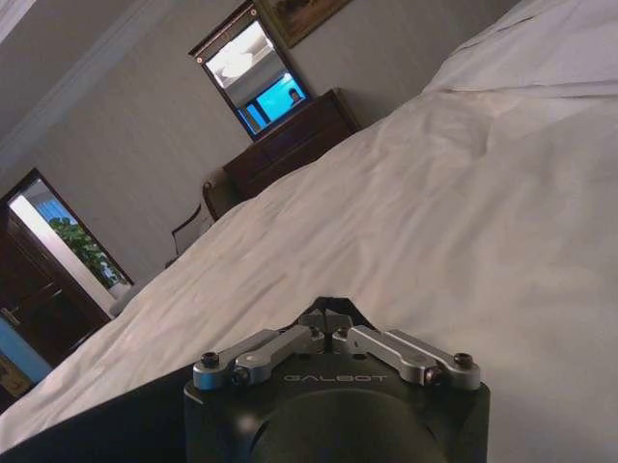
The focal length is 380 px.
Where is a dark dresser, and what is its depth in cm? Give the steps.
Pixel: (321, 124)
Endpoints: (232, 180), (347, 109)
Size in the image = sqrt((347 - 232)^2 + (180 - 109)^2) = 135 px
True size ≈ 115.8 cm
Depth = focal length * true size / size in the image = 380 * 115.8 / 135 = 326.0 cm
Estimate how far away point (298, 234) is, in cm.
67.2
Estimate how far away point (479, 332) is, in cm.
23.1
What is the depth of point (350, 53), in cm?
326.3
